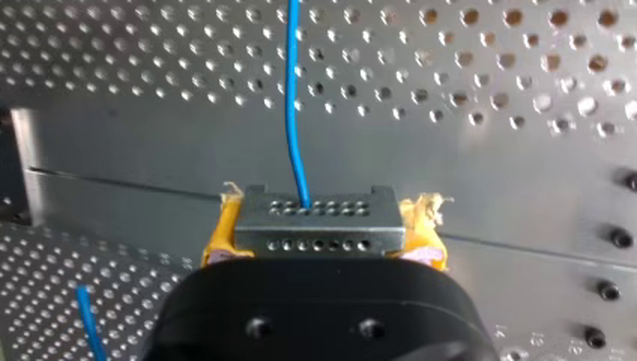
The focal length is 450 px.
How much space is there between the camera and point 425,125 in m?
0.25

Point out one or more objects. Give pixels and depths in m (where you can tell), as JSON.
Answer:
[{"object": "blue cable", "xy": [292, 98]}, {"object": "grey metal connector", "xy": [316, 232], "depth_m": 0.110}]

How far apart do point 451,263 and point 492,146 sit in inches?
2.83

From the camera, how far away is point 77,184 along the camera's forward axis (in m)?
0.36

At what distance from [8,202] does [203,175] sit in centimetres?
20.1

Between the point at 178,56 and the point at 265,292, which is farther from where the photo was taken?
the point at 178,56

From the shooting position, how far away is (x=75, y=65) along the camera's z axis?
0.33m

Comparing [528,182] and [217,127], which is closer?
[528,182]

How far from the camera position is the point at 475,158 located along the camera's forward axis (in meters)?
0.24

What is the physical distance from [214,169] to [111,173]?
0.302 ft

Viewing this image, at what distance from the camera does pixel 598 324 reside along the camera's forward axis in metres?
0.24

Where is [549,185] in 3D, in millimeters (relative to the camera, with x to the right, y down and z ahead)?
(118, -4, 235)

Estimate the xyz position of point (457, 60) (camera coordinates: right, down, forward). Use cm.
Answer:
(7.1, -6.9, 23.5)

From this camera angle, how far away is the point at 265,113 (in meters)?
0.28

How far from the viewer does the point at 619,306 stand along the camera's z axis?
0.24 m

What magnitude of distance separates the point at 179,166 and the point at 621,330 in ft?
0.94

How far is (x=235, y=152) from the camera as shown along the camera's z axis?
298mm
